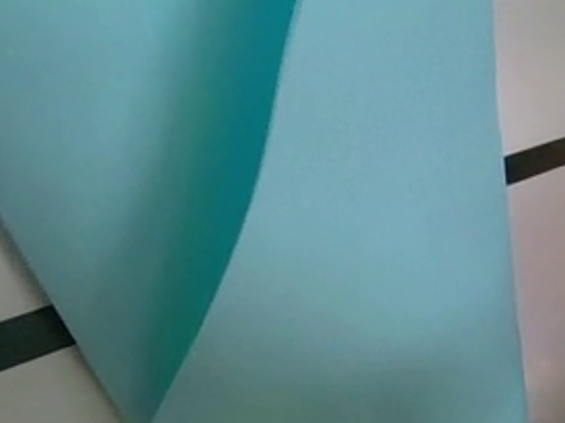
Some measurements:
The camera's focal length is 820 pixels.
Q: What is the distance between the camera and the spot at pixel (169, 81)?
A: ~8.1 cm
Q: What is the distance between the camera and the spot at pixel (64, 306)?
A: ~7.4 cm
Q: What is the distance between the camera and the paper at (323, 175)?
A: ~9.0 cm
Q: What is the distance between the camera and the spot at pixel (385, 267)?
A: ~9.4 cm
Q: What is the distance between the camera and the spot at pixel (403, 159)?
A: ~9.7 cm
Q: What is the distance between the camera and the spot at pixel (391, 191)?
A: ~9.5 cm
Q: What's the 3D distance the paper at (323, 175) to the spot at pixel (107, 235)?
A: ~2.5 cm
